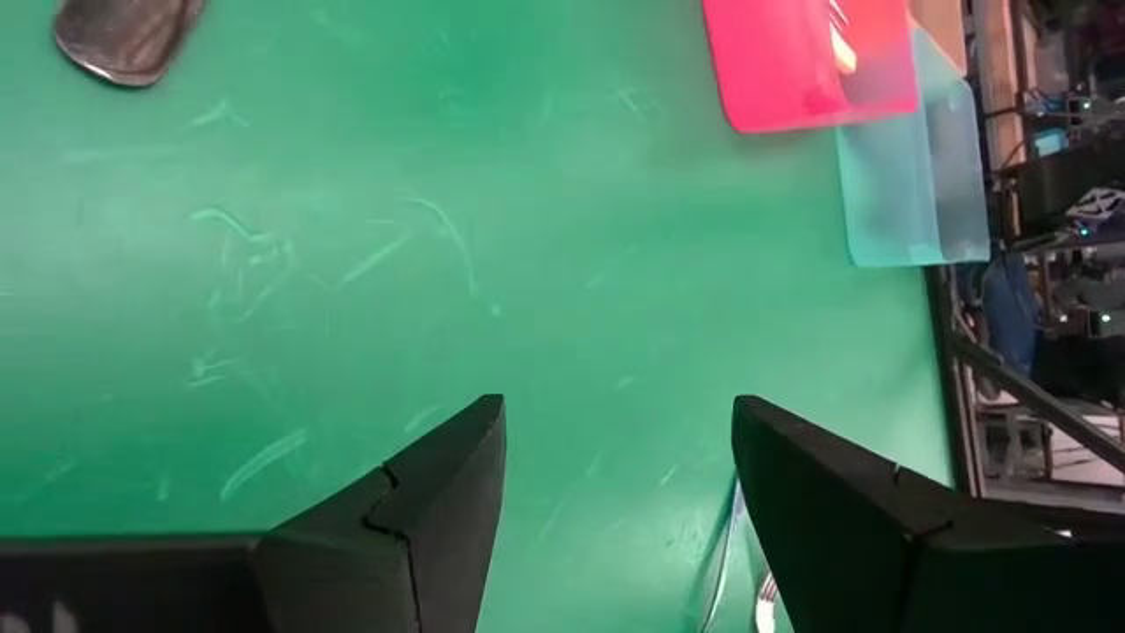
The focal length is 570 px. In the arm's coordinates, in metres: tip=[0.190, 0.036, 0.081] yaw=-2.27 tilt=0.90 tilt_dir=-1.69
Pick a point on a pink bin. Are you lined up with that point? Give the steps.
Pink bin: at (814, 67)
Where the gripper would land if it went straight down: (384, 404)
Error right in the picture ≈ 0.204 m
Error up in the picture ≈ 0.168 m
Picture right, in the arm's axes = (cos(yaw), sin(yaw)) = (cos(-2.27), sin(-2.27)) = (-0.644, -0.765)
Picture up, in the arm's axes = (-sin(yaw), cos(yaw)) = (0.765, -0.644)
Move = error right * picture right + error up * picture up = 0.204 * (-0.644, -0.765) + 0.168 * (0.765, -0.644) = (-0.003, -0.264) m
New position = tip + move = (0.190, 0.036) + (-0.003, -0.264) = (0.187, -0.228) m
Distance to move = sqrt((-0.003)^2 + (-0.264)^2) = 0.264 m
Lined up (within 0.02 m)? 0.264 >= 0.02, so no
